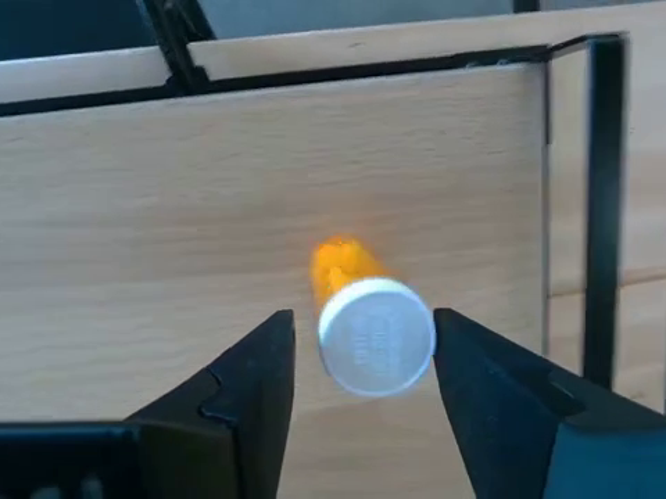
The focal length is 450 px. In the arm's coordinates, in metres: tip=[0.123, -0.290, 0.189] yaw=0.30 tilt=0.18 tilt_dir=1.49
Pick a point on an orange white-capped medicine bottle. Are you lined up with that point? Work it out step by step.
Orange white-capped medicine bottle: at (376, 318)
Spot straight below the gripper: (372, 326)
Offset right in the picture: about -0.001 m
Offset up in the picture: about 0.006 m
Picture right, in the arm's axes = (cos(yaw), sin(yaw)) = (cos(0.30), sin(0.30)) = (0.955, 0.296)
Picture up, in the arm's axes = (-sin(yaw), cos(yaw)) = (-0.296, 0.955)
Move = offset right * picture right + offset up * picture up = -0.001 * (0.955, 0.296) + 0.006 * (-0.296, 0.955) = (-0.003, 0.005) m
Goal = tip + move = (0.123, -0.290) + (-0.003, 0.005) = (0.120, -0.285) m
Length of the move = sqrt((-0.003)^2 + 0.005^2) = 0.006 m
Lined up (within 0.02 m)? 0.006 < 0.02, so yes
